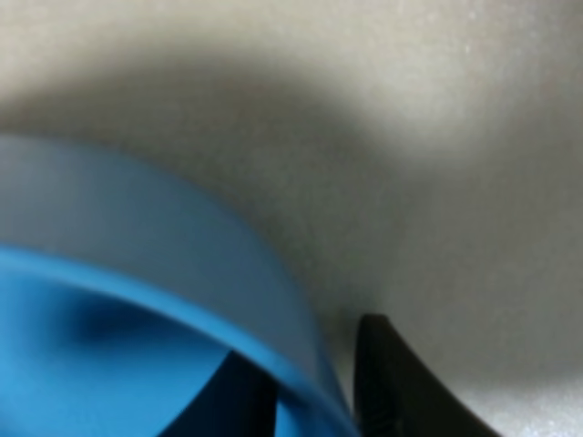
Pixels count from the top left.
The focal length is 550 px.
In the depth comparison of the spot at pixel (46, 26) and the spot at pixel (446, 317), the closer one is the spot at pixel (46, 26).
Between the spot at pixel (526, 290) and the spot at pixel (381, 34), the greater distance from the camera belongs to the spot at pixel (526, 290).
The estimated depth of the spot at pixel (375, 182) from the camera is 10.6 cm.
The depth of the spot at pixel (560, 238) is 11.1 cm.
